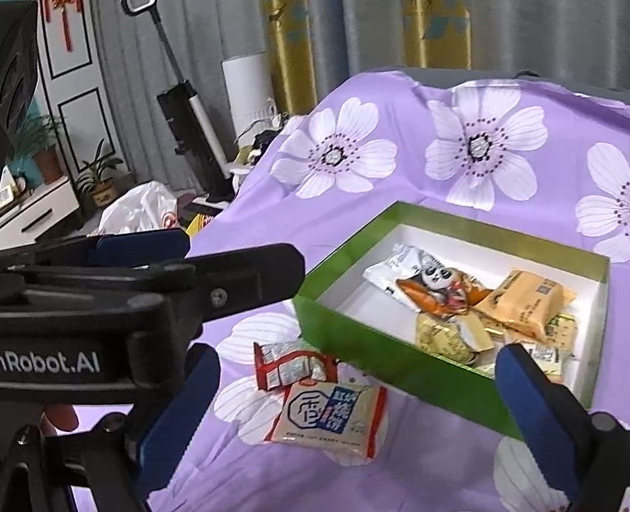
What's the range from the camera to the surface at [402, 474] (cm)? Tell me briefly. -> In camera coordinates, the surface at [402, 474] has a depth of 23.0cm.
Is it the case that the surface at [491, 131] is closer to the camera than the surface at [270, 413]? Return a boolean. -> false
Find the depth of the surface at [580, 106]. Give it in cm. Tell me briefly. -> The depth of the surface at [580, 106] is 39.5cm.
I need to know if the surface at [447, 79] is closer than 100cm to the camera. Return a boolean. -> true
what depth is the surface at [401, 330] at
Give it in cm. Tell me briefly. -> The z-distance from the camera to the surface at [401, 330] is 35.0cm.
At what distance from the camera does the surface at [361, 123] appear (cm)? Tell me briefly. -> The surface at [361, 123] lies at roughly 65.3cm from the camera.
